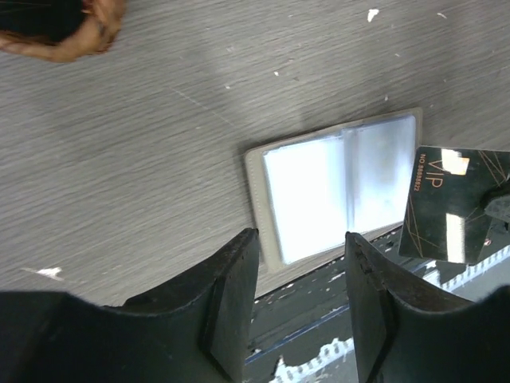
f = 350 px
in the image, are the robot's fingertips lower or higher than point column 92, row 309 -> higher
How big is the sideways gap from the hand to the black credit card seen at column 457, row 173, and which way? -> right 9.1 cm
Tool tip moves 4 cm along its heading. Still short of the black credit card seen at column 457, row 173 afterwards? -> yes
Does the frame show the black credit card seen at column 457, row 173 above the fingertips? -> yes
